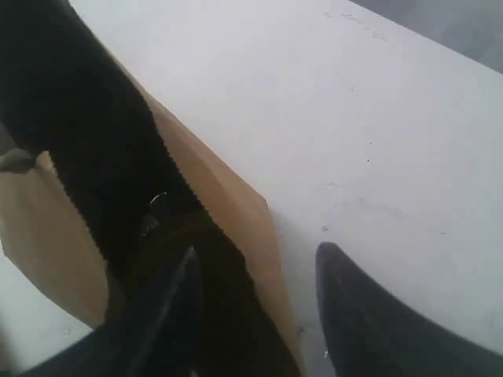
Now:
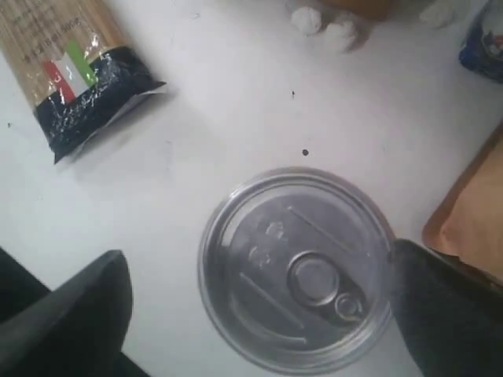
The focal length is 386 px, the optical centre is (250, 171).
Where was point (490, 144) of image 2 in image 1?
out of view
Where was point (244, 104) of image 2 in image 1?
out of view
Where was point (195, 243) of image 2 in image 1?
out of view
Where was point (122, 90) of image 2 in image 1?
out of view
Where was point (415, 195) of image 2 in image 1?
out of view
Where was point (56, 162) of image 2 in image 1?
out of view
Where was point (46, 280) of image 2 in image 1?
out of view
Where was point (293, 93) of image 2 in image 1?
out of view
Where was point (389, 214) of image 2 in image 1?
out of view
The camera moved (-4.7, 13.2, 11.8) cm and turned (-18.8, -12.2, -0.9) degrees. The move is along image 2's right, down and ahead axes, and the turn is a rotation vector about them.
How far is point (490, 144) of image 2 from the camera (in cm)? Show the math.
Match in image 1: out of view, so can't triangulate
Depth by eye ~ 24.6 cm
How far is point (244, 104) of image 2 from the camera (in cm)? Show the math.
Match in image 1: out of view, so can't triangulate
Depth by eye ~ 28.0 cm
